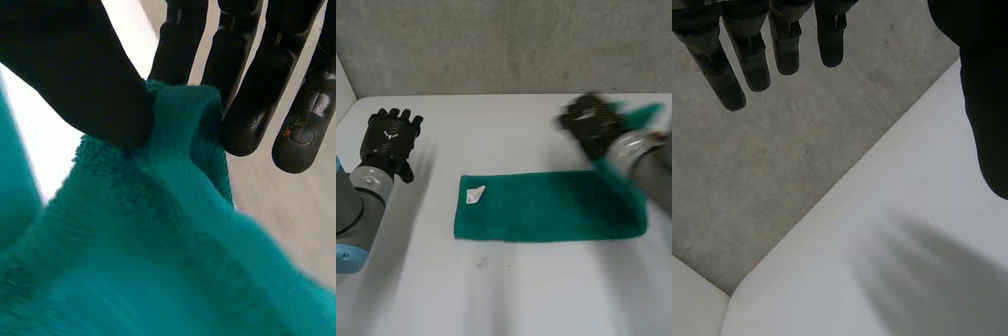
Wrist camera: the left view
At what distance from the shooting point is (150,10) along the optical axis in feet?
2.378

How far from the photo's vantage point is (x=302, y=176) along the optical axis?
0.555 m

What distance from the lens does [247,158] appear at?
61.0cm

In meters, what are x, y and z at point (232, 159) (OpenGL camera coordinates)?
(0.124, 0.016, -0.625)

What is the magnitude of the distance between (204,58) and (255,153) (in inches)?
8.67

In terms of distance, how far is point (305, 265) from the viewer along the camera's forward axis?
0.555 meters

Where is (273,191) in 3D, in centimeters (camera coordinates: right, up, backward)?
(19.2, -4.2, -58.3)

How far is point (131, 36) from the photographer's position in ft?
1.963

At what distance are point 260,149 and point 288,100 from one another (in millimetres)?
101

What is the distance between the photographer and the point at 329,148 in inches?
20.86

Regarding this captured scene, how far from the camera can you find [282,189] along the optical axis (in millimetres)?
575

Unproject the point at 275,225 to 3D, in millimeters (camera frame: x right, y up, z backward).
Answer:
(195, -104, -583)

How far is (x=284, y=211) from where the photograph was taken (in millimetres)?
574

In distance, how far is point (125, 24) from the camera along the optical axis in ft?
1.980
